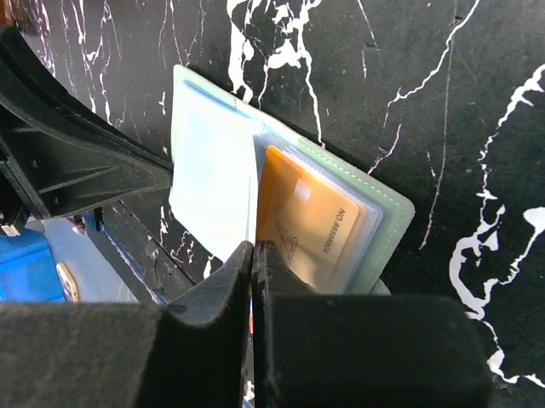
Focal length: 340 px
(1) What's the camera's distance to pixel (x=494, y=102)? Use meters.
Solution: 0.098 m
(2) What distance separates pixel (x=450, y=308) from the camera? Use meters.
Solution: 0.034 m
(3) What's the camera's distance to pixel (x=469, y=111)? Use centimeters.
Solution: 10.3 cm
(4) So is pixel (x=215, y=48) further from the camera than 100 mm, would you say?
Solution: yes
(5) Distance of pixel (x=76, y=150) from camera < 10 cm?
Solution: no
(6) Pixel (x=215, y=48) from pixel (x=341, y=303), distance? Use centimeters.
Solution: 17.4 cm
